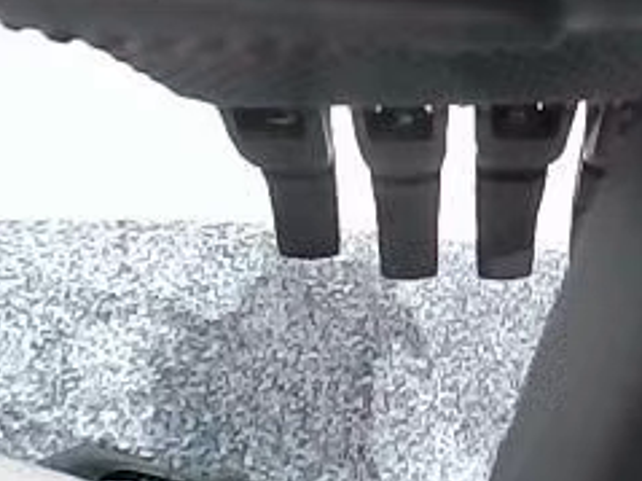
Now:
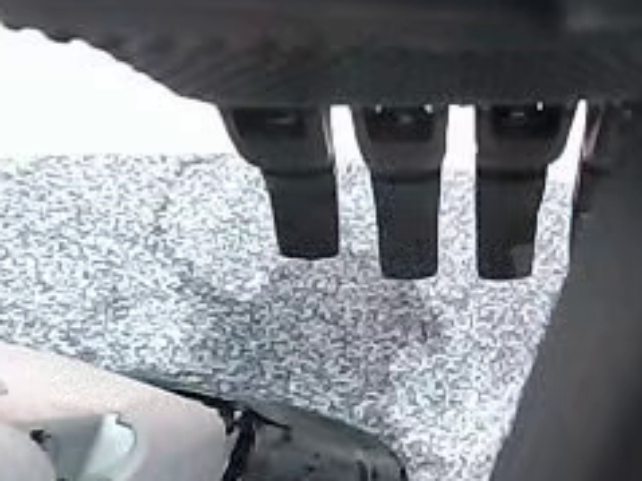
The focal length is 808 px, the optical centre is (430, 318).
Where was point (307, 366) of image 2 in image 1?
[264, 440]
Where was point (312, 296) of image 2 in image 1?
[271, 367]
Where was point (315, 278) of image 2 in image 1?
[274, 348]
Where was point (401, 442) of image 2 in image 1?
out of view
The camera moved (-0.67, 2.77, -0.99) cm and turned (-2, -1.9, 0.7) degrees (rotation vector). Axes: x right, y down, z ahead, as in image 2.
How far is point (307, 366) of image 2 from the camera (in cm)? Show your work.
Match in image 1: (264, 440)
Lens distortion: small
With the camera's turn undone = (264, 440) rotated by (2, 1.9, -0.7) degrees = (294, 412)
Shift in y = 412 - 366 = 46 px
Pixels from centre = 412 - 318 = 94 px
Depth = (focal length * move down - pixels from centre * move ahead) / shift = (808 * 2.77 - 94 * (-0.99)) / 46 = (2238.16 - (-93.06)) / 46 = 2331.22 / 46 = 50.7 cm
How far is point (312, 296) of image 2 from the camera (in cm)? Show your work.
Match in image 1: (271, 367)
Lens distortion: small
With the camera's turn undone = (271, 367) rotated by (2, 1.9, -0.7) degrees = (299, 340)
Shift in y = 340 - 296 = 44 px
Pixels from centre = 340 - 318 = 22 px
Depth = (focal length * move down - pixels from centre * move ahead) / shift = (808 * 2.77 - 22 * (-0.99)) / 44 = (2238.16 - (-21.78)) / 44 = 2259.94 / 44 = 51.4 cm
